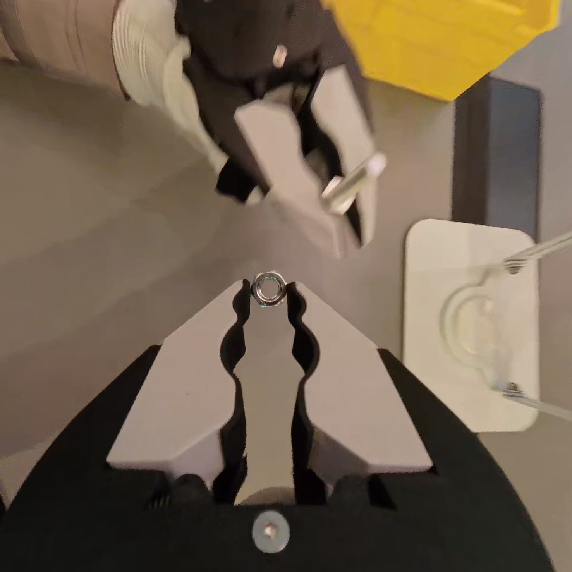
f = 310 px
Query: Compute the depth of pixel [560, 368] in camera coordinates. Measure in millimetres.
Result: Estimated at 376 mm.
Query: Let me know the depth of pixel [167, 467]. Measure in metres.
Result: Approximately 0.058 m.
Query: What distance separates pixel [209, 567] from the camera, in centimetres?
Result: About 4.1 cm from the camera.
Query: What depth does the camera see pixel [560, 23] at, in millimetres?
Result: I'd say 453 mm.
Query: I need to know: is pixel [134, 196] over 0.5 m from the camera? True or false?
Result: False
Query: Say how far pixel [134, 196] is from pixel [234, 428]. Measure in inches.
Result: About 11.0 in.
